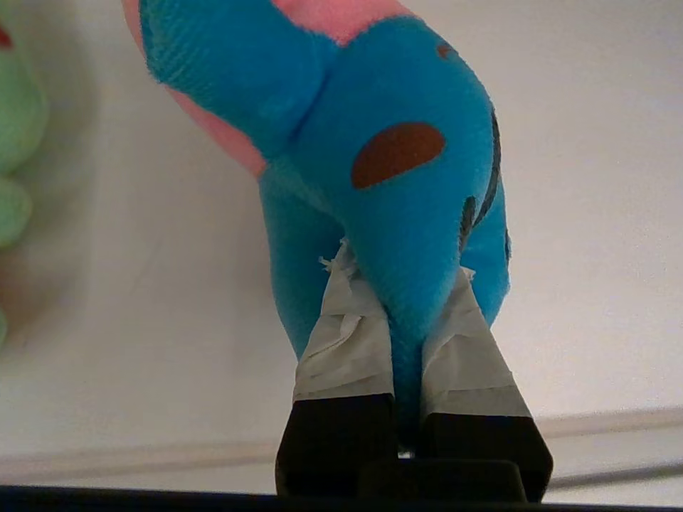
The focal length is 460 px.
How far is the spot at pixel (122, 313) from me, looking through this camera, in m? Round it. The depth is 0.22 m.
Next: the spot at pixel (449, 212) or the spot at pixel (129, 186), which is closer to the camera? That would be the spot at pixel (449, 212).
How far is the spot at pixel (558, 426) from where the picture was taken, in m? Round it. 0.24 m from the camera.
What's the distance to the spot at pixel (62, 406) from the camera position, in m? Round it. Roughly 0.20 m from the viewpoint.
Need depth of the spot at pixel (413, 170) from the camera. Report lengths in m. Round it. 0.11 m or so.
